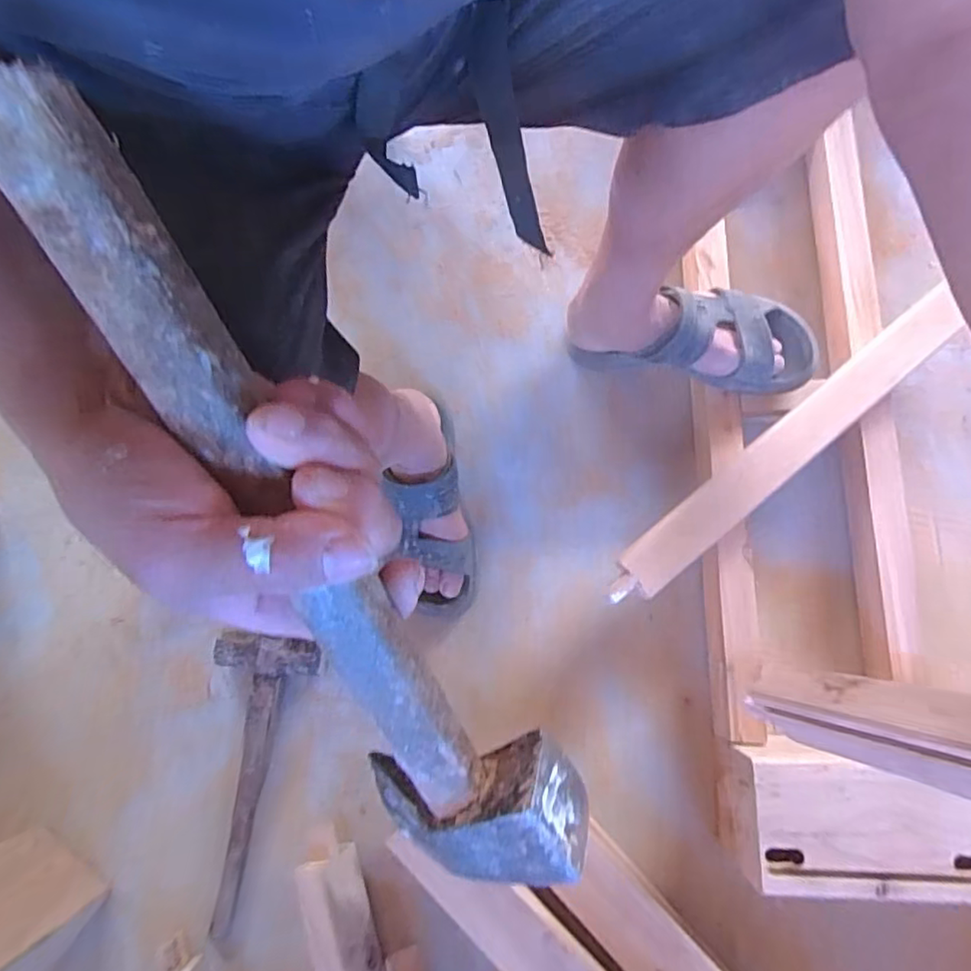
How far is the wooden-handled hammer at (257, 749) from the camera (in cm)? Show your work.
Edge pixels: (226, 632), (223, 944)
True span across the line of sight ≈ 34.8 cm
Span in pixels = √((226 − 223)² + (944 − 632)²) = 312 px
Focal length ≈ 600 px
Depth = focal length × true span / span in pixels = 600 × 34.8 / 312 = 66.9 cm
